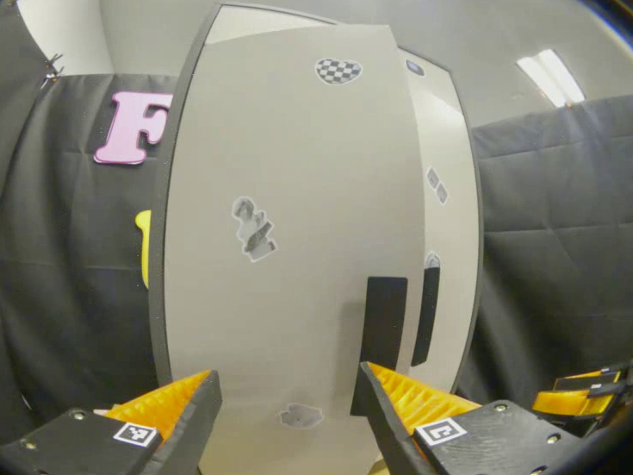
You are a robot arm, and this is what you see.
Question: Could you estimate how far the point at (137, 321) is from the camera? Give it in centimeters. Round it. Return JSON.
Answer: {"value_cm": 69}

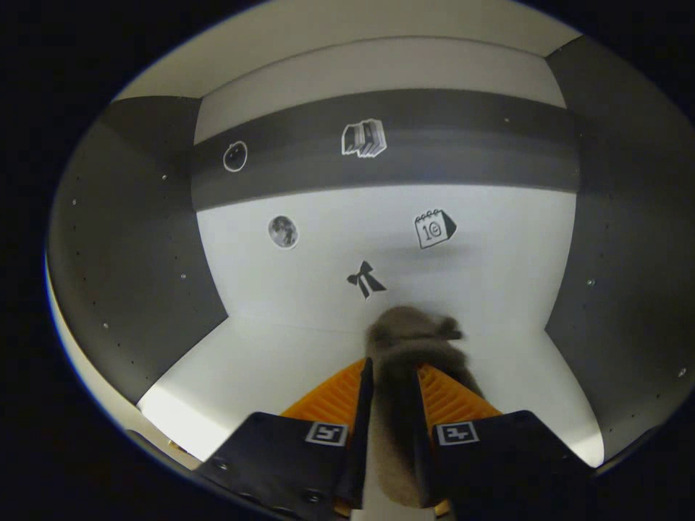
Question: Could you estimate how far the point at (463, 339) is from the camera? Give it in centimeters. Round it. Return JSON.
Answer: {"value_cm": 24}

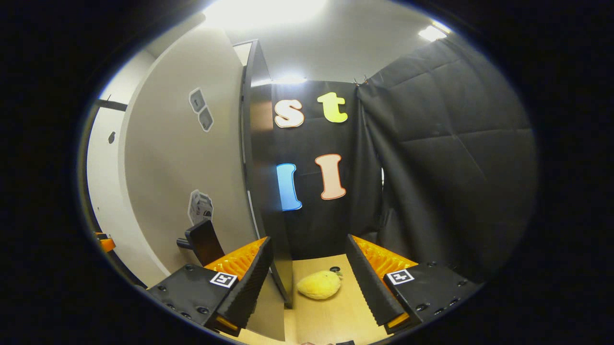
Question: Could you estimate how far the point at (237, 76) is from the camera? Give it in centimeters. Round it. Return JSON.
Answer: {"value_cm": 25}

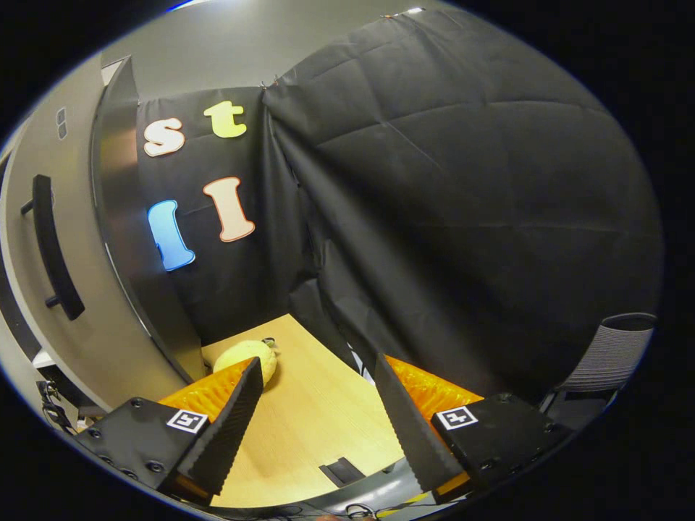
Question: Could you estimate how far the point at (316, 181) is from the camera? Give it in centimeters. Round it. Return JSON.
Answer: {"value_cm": 89}

